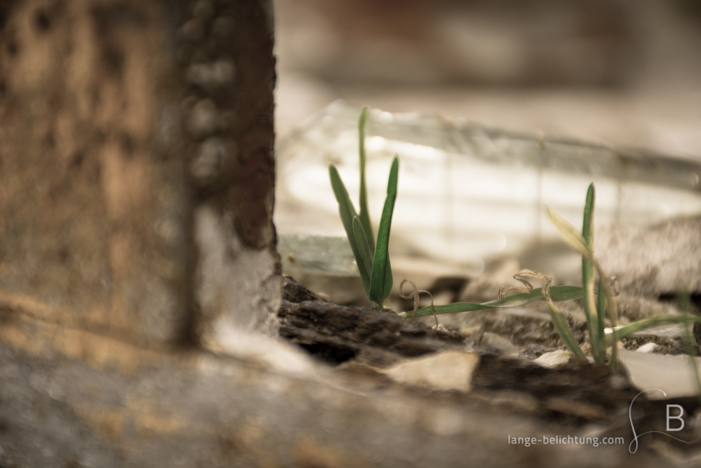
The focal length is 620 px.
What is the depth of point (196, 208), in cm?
10.9
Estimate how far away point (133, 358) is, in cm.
11.4
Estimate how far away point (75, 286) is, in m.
0.119
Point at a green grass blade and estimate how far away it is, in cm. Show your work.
Location: (504, 303)
Edges: (400, 314), (583, 290)
Apparent size = √((583 - 400)² + (314 - 290)²) = 185 px
True size ≈ 4.3 cm
Distance = focal length · true size / apparent size = 620 · 4.3 / 185 = 14.4 cm
